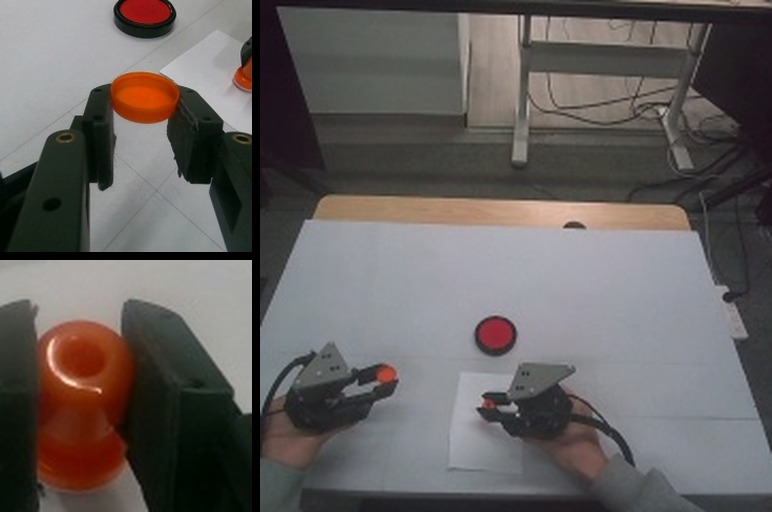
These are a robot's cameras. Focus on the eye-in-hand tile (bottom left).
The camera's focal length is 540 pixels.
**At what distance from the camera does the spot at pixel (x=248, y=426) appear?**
7.3 centimeters.

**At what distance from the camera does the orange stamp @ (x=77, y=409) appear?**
8.7 centimeters.

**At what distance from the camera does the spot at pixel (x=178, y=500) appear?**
7.7 centimeters.

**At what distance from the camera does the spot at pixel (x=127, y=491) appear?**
11.4 centimeters.

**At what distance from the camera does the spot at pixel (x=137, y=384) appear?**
8.7 centimeters.

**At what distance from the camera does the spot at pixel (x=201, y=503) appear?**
7.7 centimeters.

